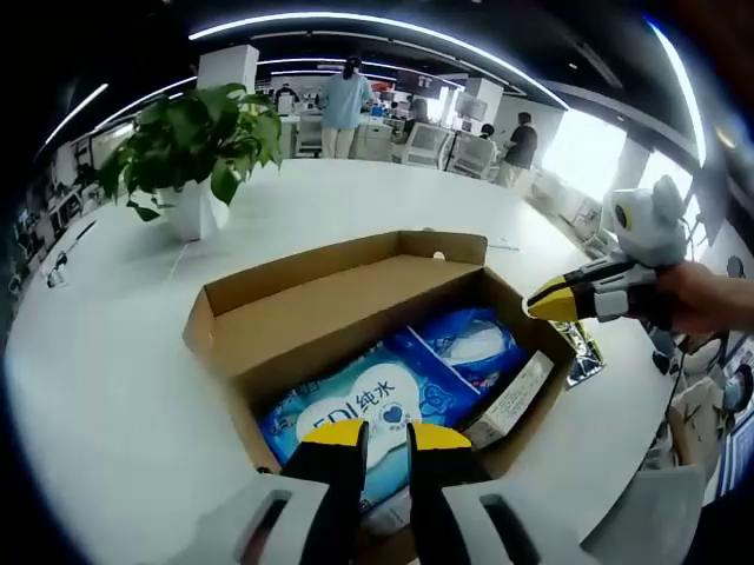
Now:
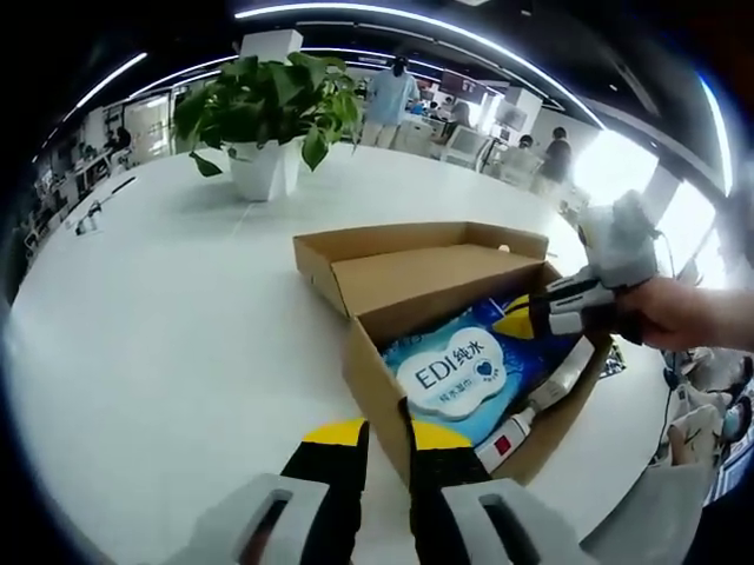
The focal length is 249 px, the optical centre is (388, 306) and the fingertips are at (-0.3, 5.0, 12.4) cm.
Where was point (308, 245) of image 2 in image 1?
[207, 296]
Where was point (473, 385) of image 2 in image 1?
[377, 435]
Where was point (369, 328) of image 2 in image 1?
[255, 383]
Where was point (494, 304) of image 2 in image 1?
[412, 332]
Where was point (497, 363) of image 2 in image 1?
[410, 406]
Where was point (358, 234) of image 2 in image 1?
[263, 271]
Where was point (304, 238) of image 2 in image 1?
[209, 287]
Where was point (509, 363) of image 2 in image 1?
[429, 402]
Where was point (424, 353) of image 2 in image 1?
[324, 400]
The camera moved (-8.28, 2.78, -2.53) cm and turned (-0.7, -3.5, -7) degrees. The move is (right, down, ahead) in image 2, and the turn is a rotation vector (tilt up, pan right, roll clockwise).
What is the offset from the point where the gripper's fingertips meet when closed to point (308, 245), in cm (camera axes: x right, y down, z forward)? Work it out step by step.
Match in image 1: (207, 296)
Lens distortion: too large to triangulate
Depth ≈ 27.3 cm
Right of the camera ≈ -9.4 cm
Down from the camera ≈ -7.1 cm
From the fingertips = (right, down, depth) - fingertips = (-9.4, -7.1, 27.3) - (-0.3, 5.0, 12.4) = (-9.1, -12.1, 14.9) cm
Is that point where the fingertips would close? no
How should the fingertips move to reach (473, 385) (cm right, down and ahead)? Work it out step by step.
Match in image 1: (377, 435)
Lens distortion: too large to triangulate
Depth ≈ 19.7 cm
Right of the camera ≈ 7.2 cm
Down from the camera ≈ 6.8 cm
From the fingertips = (right, down, depth) - fingertips = (7.2, 6.8, 19.7) - (-0.3, 5.0, 12.4) = (7.5, 1.8, 7.3) cm
Is that point where the fingertips would close? no
